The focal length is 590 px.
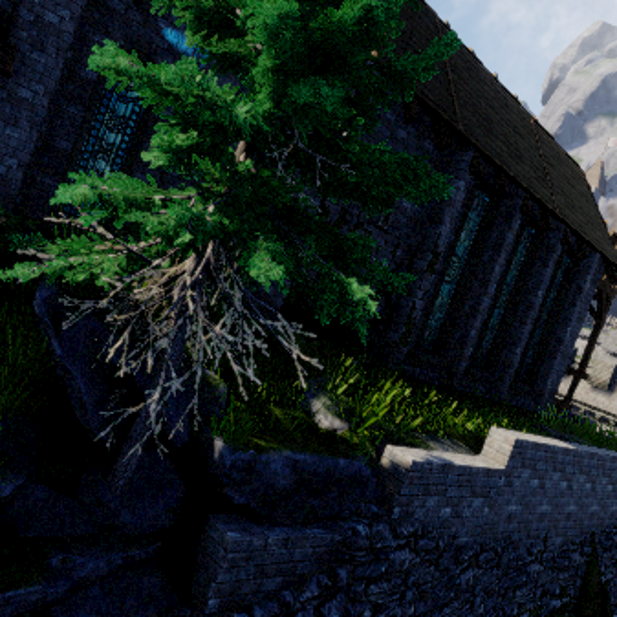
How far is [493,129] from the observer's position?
1615 cm

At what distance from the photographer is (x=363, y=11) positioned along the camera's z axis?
4926 millimetres

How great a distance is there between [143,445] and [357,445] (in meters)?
3.81

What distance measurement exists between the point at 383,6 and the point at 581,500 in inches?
506

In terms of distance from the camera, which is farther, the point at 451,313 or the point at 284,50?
the point at 451,313

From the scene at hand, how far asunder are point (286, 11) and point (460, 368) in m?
14.0

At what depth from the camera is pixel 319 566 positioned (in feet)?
26.0

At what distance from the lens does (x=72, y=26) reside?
1074cm

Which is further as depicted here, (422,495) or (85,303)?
(422,495)

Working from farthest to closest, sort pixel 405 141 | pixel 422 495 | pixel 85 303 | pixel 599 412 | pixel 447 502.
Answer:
pixel 599 412 > pixel 405 141 > pixel 447 502 > pixel 422 495 > pixel 85 303

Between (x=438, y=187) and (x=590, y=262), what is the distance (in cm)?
1680

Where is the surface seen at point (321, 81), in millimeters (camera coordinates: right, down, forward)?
(91, -1807, 4617)

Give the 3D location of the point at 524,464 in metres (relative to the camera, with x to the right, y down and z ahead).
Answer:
(4.03, 2.92, 11.45)

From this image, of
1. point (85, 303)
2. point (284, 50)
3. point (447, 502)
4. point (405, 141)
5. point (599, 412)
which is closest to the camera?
point (284, 50)

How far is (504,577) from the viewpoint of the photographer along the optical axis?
1194 cm

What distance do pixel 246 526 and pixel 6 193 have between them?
7.86 m

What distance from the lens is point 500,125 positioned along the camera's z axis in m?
16.8

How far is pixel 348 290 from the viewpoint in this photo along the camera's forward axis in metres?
5.29

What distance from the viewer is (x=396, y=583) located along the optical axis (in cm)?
899

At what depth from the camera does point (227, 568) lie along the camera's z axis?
6752 mm

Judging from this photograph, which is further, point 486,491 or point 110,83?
point 486,491

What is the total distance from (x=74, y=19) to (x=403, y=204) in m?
8.17

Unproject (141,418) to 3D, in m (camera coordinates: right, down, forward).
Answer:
(-1.91, 1.24, 6.58)
